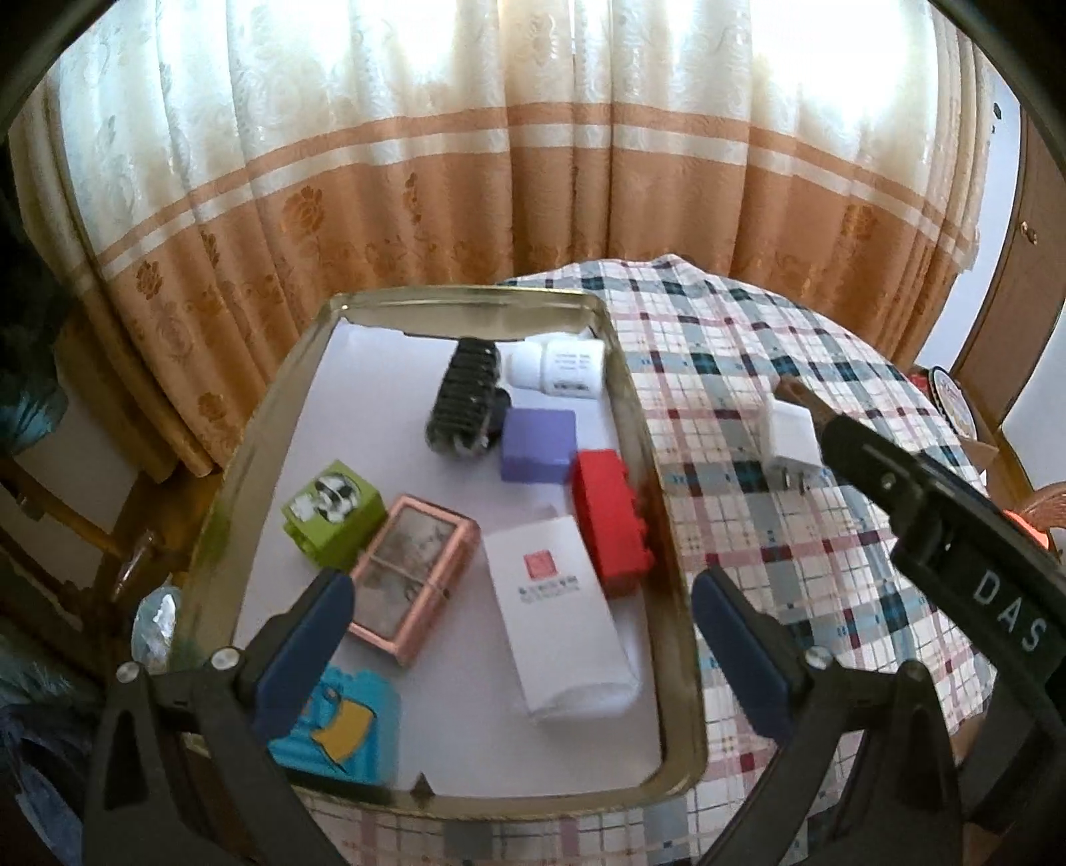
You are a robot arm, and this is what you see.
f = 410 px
If the box drawn around the blue block seen at (340,730) is expanded until it covers the red brick seen at (610,523) too, which vertical edge of the box stays where it was, the right or left one?
left
Treated as a south-up map, would the blue block seen at (340,730) lie to the south of the white bottle seen at (567,367)?
no
Someone says the purple block seen at (537,443) is farther from the camera than the blue block seen at (340,730). Are they right?
yes
